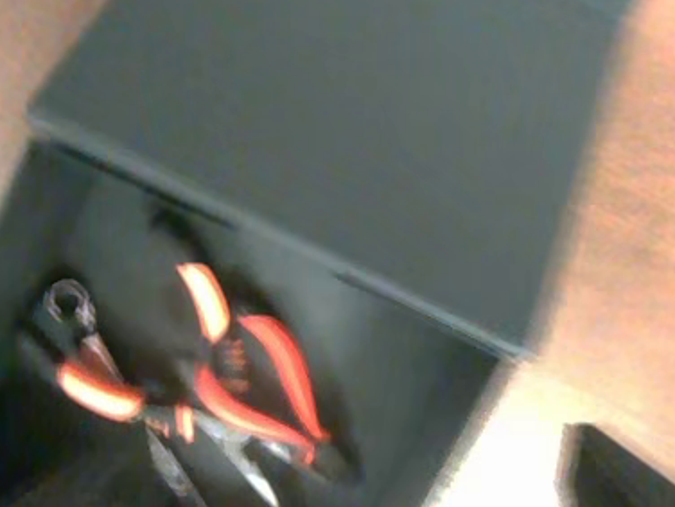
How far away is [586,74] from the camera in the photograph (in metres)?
0.274

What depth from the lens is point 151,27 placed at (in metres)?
0.227

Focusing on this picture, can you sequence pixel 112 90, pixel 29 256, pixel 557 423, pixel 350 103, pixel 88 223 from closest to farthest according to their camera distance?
pixel 112 90 → pixel 350 103 → pixel 29 256 → pixel 88 223 → pixel 557 423

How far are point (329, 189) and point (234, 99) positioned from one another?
5.1cm

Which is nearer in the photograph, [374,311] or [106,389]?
[106,389]

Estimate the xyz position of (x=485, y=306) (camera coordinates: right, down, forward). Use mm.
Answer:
(58, 20, 224)

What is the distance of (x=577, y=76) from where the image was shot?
0.273 metres

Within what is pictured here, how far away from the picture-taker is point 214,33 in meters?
0.233

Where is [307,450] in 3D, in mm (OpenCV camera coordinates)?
(-15, 100, 300)

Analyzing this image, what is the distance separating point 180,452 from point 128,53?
198 mm

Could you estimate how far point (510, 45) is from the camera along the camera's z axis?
0.877ft

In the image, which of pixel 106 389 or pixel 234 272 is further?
pixel 234 272

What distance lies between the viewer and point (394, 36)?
25.2 cm

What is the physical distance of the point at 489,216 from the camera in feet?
0.774

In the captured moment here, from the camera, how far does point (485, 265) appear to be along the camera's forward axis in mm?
229

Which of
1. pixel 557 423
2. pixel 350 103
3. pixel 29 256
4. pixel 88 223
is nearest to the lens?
pixel 350 103

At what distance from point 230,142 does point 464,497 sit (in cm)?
22.7

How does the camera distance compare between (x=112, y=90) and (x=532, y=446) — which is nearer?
(x=112, y=90)

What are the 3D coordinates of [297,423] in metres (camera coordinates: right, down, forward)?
(-0.020, 0.087, 0.304)

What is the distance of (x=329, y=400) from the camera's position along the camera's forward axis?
0.306 m

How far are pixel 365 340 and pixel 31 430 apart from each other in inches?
6.90

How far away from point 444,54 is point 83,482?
23.1 centimetres
